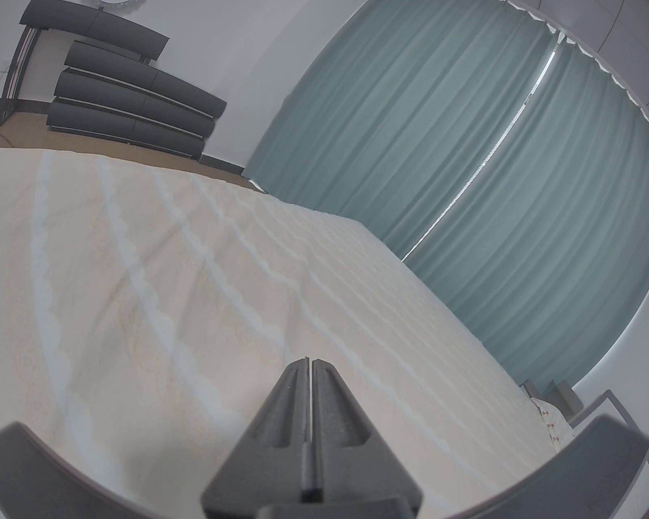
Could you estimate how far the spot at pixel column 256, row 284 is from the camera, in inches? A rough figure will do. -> approx. 9 in
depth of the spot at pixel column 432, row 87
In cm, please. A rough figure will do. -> approx. 112 cm
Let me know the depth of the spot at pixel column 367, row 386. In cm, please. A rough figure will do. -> approx. 21 cm
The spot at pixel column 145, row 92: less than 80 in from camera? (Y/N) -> Y
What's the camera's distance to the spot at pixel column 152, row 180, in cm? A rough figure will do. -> approx. 23 cm
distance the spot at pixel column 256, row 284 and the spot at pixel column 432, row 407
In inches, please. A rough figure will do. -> approx. 11 in
